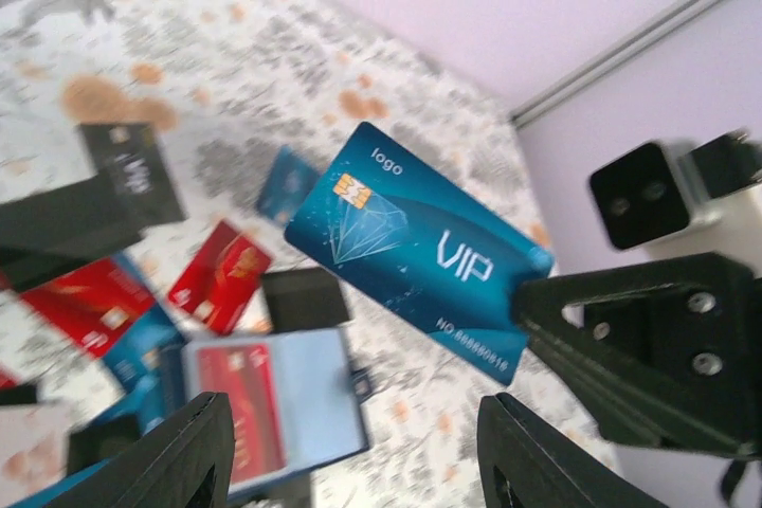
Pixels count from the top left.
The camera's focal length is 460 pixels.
Would a move to the left bring the gripper in line with the black card seen at (129, 170)?
(a) Yes
(b) No
(a)
Do we move right or left to line up with the blue VIP credit card seen at (417, 249)?
(a) left
(b) right
(b)
Compute the distance along the gripper's forward axis from the finger tips to the blue VIP credit card seen at (417, 249).
(a) 0.061 m
(b) 0.018 m
(c) 0.027 m
(d) 0.041 m
(a)
In the wrist cam, what up/down offset separates the end effector's pointing axis from the blue VIP credit card seen at (417, 249)?
0.011 m up.
How far must the jaws travel forward to reach the level of the black card seen at (129, 170)?
(a) 0.359 m
(b) 0.252 m
(b)
